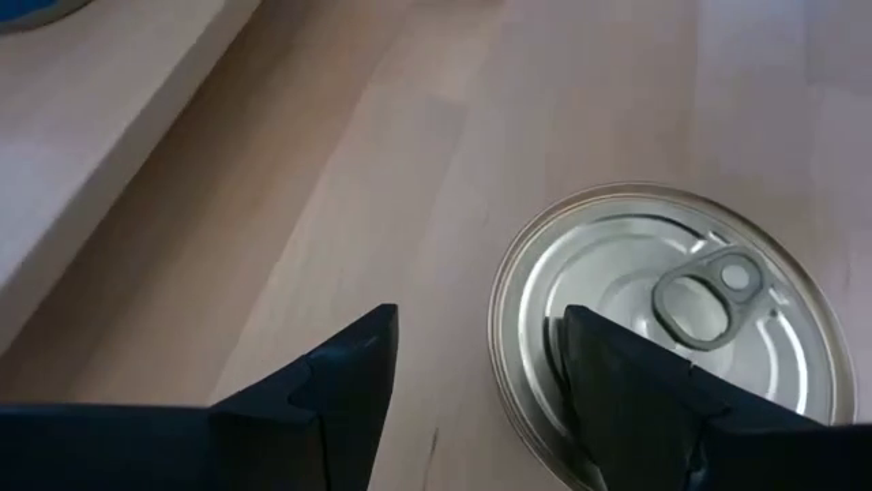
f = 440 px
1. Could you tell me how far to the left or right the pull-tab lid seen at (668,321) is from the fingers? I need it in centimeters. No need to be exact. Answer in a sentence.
Taken left-right from the claw, the pull-tab lid seen at (668,321) is located 4 cm to the right.
